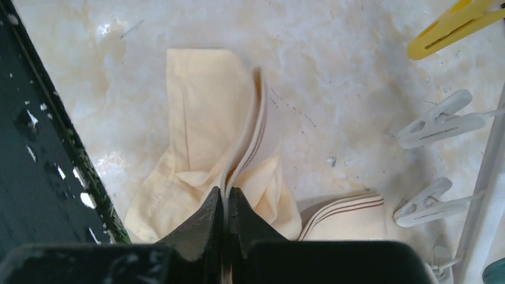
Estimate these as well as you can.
[request] To move the view from the underwear at (208, 108) over to the black rail at (17, 159), should the camera pan right or left?
1) right
2) left
[reply] 2) left
[request] If the black rail at (17, 159) stays put and the underwear at (208, 108) is nudged sideways toward it, is the underwear at (208, 108) nudged right or left?
1) left
2) right
[reply] 1) left
